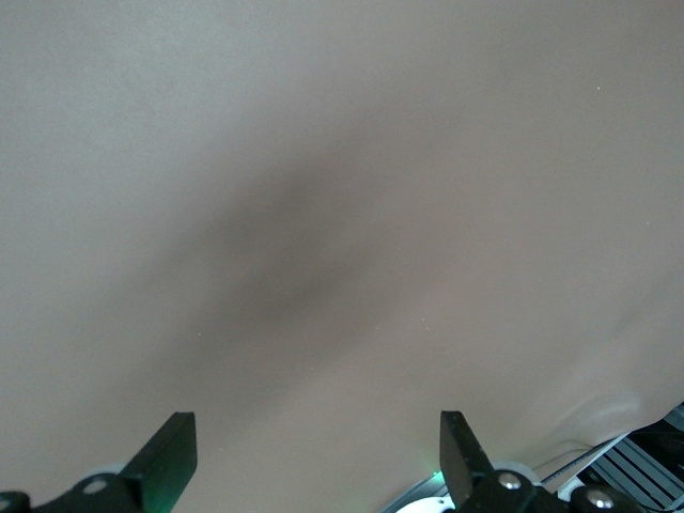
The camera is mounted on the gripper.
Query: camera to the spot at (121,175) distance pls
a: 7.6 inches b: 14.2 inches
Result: b
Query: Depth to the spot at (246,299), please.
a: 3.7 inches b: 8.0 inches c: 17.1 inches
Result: c
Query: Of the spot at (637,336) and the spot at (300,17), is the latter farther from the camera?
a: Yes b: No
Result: b
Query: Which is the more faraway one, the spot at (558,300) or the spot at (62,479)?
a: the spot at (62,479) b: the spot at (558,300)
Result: b
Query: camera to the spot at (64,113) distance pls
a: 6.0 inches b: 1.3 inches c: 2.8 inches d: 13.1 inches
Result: d
